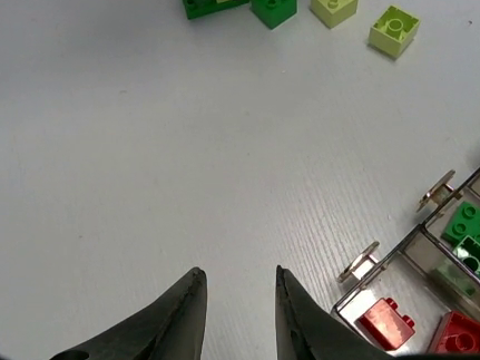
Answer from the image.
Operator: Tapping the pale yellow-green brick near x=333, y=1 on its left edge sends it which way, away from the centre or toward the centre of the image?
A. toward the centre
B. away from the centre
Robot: B
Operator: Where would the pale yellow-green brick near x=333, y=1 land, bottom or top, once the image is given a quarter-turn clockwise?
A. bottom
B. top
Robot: A
